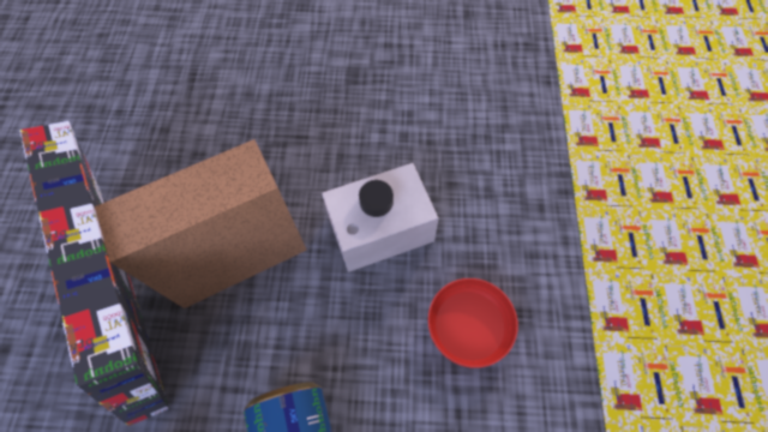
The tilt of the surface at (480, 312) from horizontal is 0 degrees.
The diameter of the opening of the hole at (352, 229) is 0.4 inches.
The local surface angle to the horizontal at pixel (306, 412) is 39 degrees.
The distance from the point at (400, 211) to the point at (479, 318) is 4.1 inches.
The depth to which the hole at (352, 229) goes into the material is 0.2 inches.
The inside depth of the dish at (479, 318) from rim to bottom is 0.6 inches.
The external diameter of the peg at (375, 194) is 1.0 inches.
